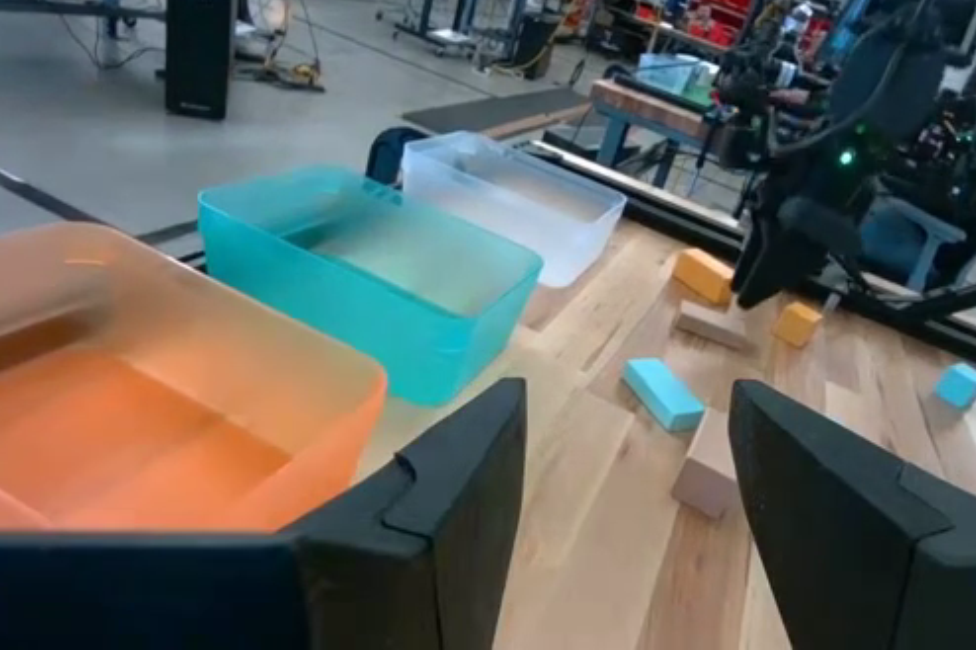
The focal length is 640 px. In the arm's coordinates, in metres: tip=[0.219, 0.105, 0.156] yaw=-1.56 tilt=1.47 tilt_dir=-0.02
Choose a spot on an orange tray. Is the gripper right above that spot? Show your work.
Orange tray: at (157, 409)
Where the gripper would land: below the picture
Error right in the picture ≈ -0.173 m
Error up in the picture ≈ 0.160 m
Picture right, in the arm's axes = (cos(yaw), sin(yaw)) = (cos(-1.56), sin(-1.56)) = (0.011, -1.000)
Picture up, in the arm's axes = (-sin(yaw), cos(yaw)) = (1.000, 0.011)
Move = error right * picture right + error up * picture up = -0.173 * (0.011, -1.000) + 0.160 * (1.000, 0.011) = (0.158, 0.175) m
Goal = tip + move = (0.219, 0.105) + (0.158, 0.175) = (0.377, 0.280) m
Distance to move = sqrt(0.158^2 + 0.175^2) = 0.236 m
Lined up (within 0.02 m)? 0.236 >= 0.02, so no
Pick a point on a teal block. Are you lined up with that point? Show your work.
Teal block: at (662, 392)
Where the gripper would land: below the picture
Error right in the picture ≈ 0.092 m
Error up in the picture ≈ 0.271 m
Picture right, in the arm's axes = (cos(yaw), sin(yaw)) = (cos(-1.56), sin(-1.56)) = (0.011, -1.000)
Picture up, in the arm's axes = (-sin(yaw), cos(yaw)) = (1.000, 0.011)
Move = error right * picture right + error up * picture up = 0.092 * (0.011, -1.000) + 0.271 * (1.000, 0.011) = (0.272, -0.089) m
Goal = tip + move = (0.219, 0.105) + (0.272, -0.089) = (0.491, 0.016) m
Distance to move = sqrt(0.272^2 + (-0.089)^2) = 0.286 m
Lined up (within 0.02 m)? 0.286 >= 0.02, so no
